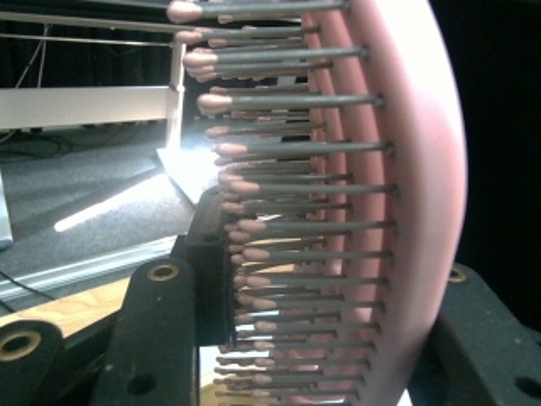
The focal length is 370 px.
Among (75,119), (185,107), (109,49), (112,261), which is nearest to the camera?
(112,261)

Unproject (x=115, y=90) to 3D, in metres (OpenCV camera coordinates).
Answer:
(-0.630, -0.457, 1.454)

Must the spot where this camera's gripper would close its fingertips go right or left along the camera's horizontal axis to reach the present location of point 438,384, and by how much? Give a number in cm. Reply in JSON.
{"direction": "right", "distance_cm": 2.6}

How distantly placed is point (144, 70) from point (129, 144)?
1.254 ft

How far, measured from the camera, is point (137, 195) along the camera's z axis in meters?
1.533

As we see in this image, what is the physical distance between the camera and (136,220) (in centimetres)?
139.8

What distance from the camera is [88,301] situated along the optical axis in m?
0.373

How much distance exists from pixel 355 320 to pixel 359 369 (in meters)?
0.012

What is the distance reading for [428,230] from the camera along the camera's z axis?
0.059 meters

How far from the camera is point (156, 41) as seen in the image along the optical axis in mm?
1610

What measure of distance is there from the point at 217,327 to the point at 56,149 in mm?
1926

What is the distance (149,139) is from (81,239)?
83.3 cm

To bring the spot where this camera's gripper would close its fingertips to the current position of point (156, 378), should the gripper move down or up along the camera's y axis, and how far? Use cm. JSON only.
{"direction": "down", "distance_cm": 1.7}

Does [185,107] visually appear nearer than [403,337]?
No

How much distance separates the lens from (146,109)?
1581mm

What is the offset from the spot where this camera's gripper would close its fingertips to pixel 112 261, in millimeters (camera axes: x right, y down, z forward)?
(-539, 189, 1095)

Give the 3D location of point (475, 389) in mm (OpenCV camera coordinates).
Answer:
(29, 27, 54)

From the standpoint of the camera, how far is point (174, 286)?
0.227ft

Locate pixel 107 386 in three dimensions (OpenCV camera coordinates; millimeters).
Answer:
(-22, 25, 48)

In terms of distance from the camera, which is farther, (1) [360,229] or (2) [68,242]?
(2) [68,242]

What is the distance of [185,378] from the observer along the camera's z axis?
0.164 feet

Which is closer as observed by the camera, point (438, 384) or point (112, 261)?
point (438, 384)

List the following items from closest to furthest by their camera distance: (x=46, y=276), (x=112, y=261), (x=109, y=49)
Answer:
(x=46, y=276)
(x=112, y=261)
(x=109, y=49)

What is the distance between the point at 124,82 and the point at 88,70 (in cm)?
16.7

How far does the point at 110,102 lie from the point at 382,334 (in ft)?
5.328

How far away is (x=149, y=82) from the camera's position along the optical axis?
1.773 meters

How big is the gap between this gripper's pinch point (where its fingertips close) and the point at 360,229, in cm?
5.2
